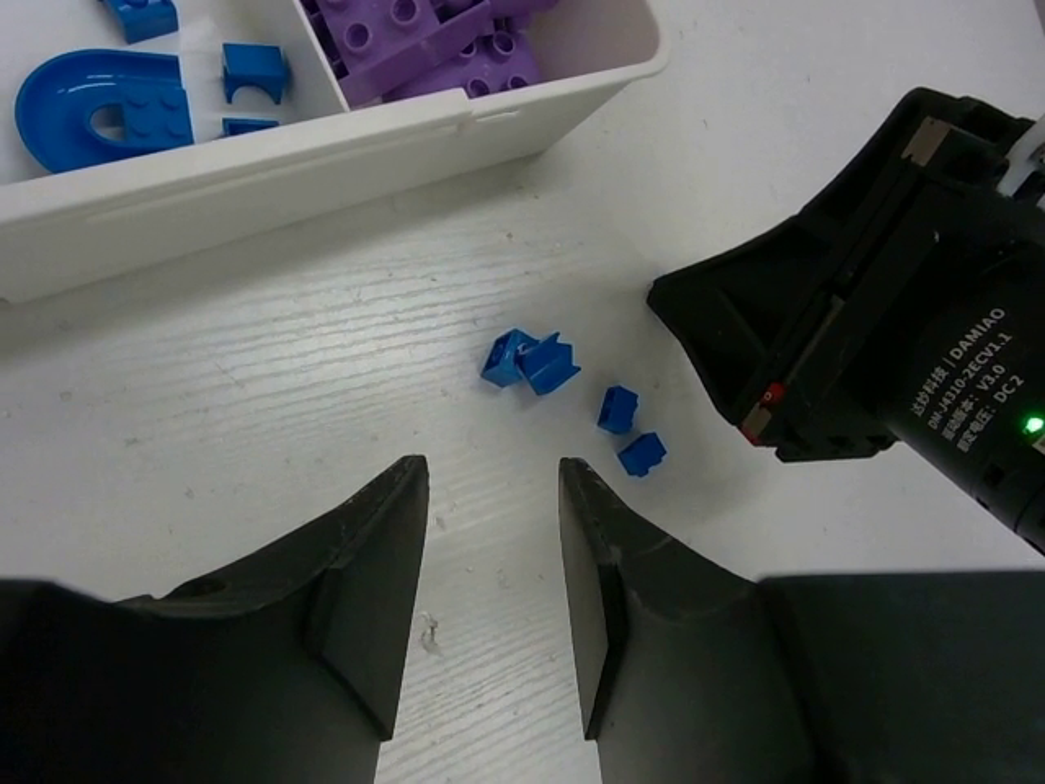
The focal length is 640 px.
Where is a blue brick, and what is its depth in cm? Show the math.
Location: (622, 400)
Edge pixels: (612, 431), (625, 388)
Size in the image = √((625 − 612)² + (431 − 388)²) = 45 px
True size ≈ 1.7 cm
Depth = focal length × true size ÷ size in the image = 640 × 1.7 ÷ 45 = 24.2 cm
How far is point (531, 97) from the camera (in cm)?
17.7
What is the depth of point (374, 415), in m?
0.205
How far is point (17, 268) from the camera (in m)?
0.142
